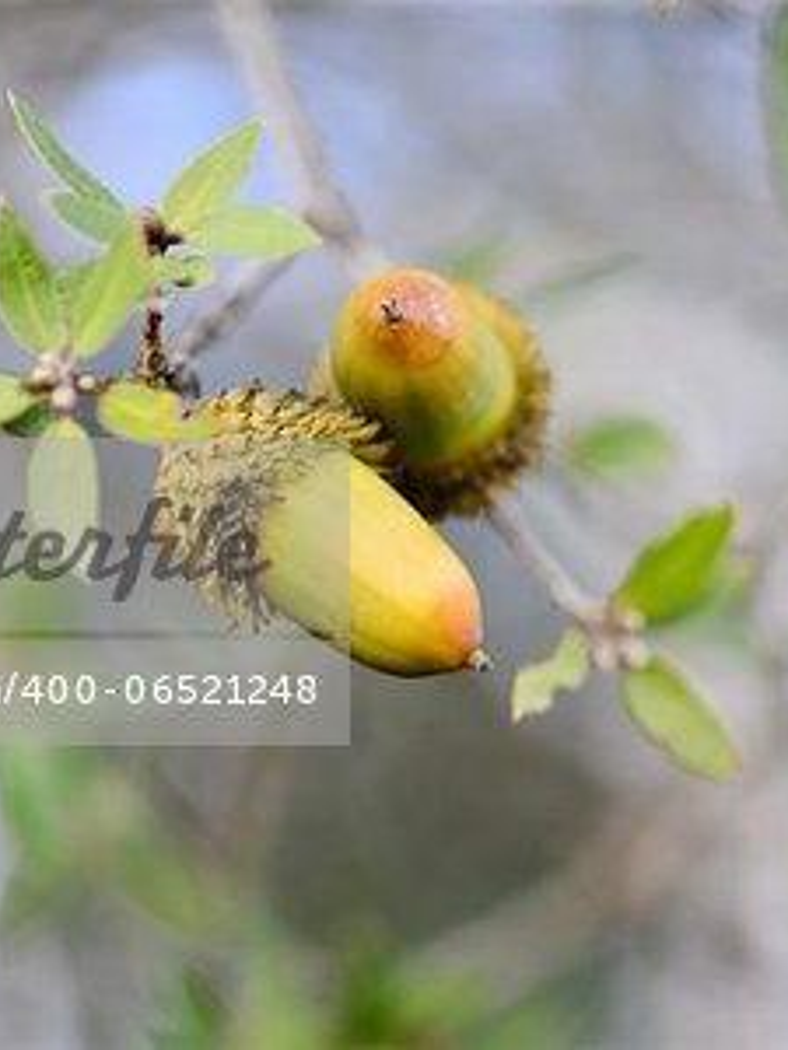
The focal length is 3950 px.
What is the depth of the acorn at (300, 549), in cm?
30.2
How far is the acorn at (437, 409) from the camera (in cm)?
32.0
